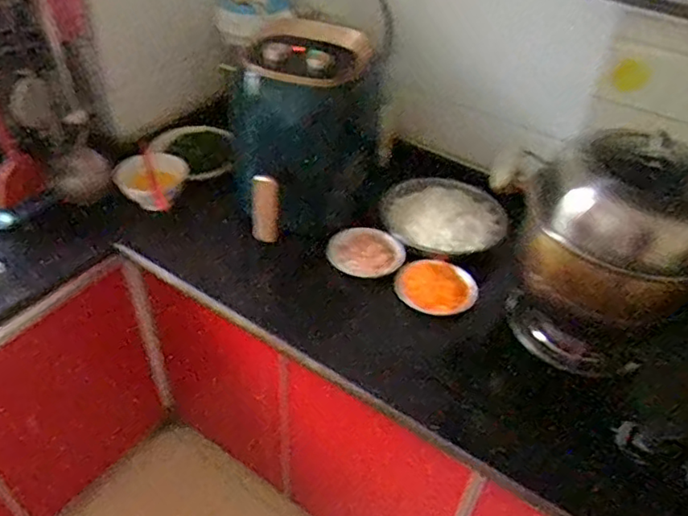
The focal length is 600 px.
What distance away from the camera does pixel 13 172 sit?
3.425 ft

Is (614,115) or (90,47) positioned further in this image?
(614,115)

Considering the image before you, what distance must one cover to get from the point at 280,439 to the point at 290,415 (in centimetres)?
7.2

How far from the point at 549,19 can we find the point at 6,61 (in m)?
0.985

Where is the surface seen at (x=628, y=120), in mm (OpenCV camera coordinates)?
(572, -274, 1244)

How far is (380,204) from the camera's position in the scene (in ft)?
3.877

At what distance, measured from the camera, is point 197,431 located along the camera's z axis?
5.008ft

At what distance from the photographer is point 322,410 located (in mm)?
1477

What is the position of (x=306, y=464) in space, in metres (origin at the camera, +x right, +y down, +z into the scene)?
(-0.099, 0.532, 1.513)

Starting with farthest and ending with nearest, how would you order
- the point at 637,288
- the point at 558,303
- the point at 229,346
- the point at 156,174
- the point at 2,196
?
the point at 229,346, the point at 156,174, the point at 2,196, the point at 558,303, the point at 637,288

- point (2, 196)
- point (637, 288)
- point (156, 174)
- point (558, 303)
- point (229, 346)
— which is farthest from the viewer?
point (229, 346)

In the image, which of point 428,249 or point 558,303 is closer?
point 558,303

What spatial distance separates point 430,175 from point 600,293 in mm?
600

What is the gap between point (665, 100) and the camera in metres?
1.140

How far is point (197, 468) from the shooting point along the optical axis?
1491 millimetres

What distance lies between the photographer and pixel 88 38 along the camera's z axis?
3.647 feet

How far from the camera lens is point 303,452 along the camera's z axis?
4.941 ft

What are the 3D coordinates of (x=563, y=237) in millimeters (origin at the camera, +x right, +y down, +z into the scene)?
(299, -26, 832)

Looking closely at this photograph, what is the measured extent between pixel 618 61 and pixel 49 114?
1041 millimetres

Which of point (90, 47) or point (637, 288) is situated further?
point (90, 47)

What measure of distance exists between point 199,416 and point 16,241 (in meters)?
0.652

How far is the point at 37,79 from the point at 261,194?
0.420 metres

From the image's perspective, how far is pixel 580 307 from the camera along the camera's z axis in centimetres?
90.5
